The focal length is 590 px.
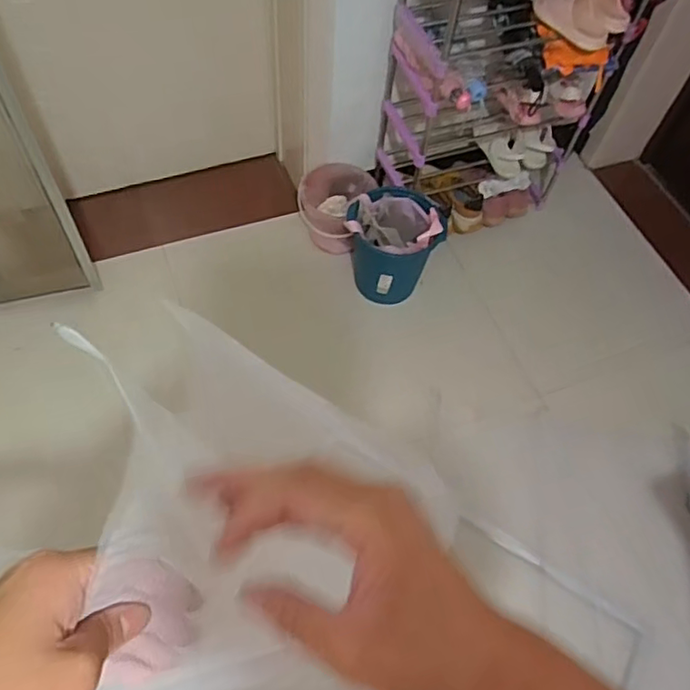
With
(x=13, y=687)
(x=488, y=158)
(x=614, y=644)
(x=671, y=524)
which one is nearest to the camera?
(x=13, y=687)

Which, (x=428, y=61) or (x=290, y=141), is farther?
(x=290, y=141)

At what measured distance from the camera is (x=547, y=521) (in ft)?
4.808

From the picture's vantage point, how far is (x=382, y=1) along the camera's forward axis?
142.0 cm

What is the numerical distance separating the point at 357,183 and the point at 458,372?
2.139 ft

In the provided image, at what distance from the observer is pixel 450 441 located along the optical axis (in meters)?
1.545

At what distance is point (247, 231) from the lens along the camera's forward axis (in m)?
1.788

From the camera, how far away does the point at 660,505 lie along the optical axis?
56.36 inches

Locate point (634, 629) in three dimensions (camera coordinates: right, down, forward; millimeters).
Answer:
(628, 618, 1290)

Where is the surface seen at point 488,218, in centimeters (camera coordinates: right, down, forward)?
(47.8, -42.1, 197.5)

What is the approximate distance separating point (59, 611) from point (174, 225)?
76.70 inches

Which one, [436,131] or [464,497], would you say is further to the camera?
[436,131]

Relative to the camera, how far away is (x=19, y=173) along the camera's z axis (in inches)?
58.39

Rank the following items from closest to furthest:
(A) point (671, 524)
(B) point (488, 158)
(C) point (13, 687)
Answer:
(C) point (13, 687), (A) point (671, 524), (B) point (488, 158)

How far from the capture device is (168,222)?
2.043 meters

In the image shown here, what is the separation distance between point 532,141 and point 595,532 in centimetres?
114.1

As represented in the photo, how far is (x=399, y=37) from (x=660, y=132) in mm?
1394

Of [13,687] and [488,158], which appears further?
[488,158]

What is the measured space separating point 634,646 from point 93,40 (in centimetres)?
196.2

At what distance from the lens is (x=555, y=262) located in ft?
6.567

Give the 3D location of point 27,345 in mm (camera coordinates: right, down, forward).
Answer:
(-919, 1, 1721)

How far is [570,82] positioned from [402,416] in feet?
3.370

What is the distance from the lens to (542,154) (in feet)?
6.075
